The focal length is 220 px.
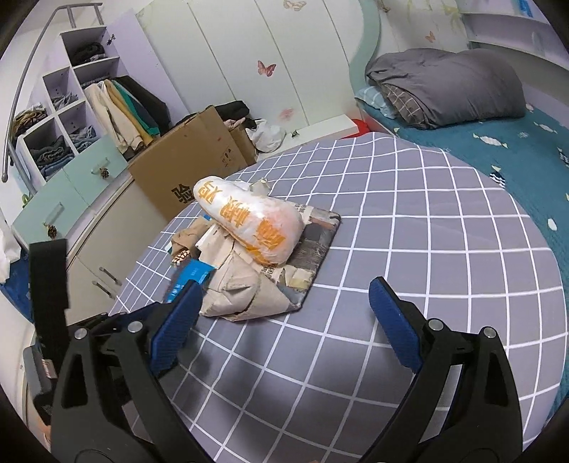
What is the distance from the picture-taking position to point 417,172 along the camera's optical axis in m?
0.21

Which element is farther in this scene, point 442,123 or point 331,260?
point 442,123

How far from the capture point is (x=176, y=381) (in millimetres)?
139

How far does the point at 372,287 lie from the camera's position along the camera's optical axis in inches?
4.35

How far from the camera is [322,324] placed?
14.2 centimetres

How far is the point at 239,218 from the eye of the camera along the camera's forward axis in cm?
17.8

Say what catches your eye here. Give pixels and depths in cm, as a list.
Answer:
- crumpled paper bag [242,289]: 15.2 cm
- orange-print bag [249,221]: 17.6 cm

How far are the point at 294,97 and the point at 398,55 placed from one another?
746 millimetres

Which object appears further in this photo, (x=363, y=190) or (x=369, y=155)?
(x=369, y=155)

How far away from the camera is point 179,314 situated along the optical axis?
8.1cm

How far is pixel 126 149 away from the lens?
925mm

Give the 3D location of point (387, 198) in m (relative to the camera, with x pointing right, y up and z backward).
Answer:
(0.102, 0.021, -0.203)

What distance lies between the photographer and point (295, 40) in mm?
1036

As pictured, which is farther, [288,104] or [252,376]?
[288,104]

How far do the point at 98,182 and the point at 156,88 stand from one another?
2.644 feet

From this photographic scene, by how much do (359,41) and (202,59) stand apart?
1.03 metres

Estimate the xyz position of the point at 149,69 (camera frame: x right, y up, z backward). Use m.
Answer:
(-0.932, 1.031, -1.022)

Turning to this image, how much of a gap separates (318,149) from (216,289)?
0.26 m
